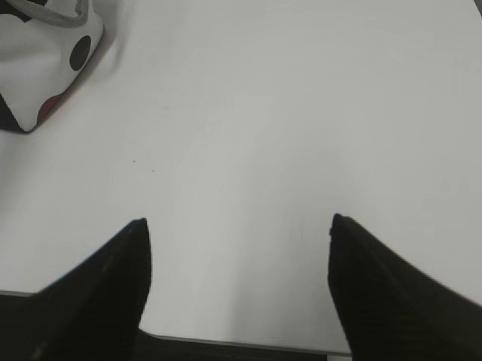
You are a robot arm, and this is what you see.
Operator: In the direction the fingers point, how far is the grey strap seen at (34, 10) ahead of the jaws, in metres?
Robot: 0.312 metres forward.
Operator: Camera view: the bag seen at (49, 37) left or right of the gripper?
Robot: I'd say left.
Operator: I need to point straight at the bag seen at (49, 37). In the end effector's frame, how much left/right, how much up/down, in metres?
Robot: The gripper should go 0.206 metres left and 0.033 metres up.
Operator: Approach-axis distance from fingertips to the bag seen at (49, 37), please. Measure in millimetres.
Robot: About 346 millimetres.
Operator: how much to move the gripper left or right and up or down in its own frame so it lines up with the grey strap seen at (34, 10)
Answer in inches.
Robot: It's 7.9 inches left and 2.4 inches up.
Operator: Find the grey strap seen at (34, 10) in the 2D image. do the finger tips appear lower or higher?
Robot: In the 2D image, the finger tips appear lower than the grey strap seen at (34, 10).
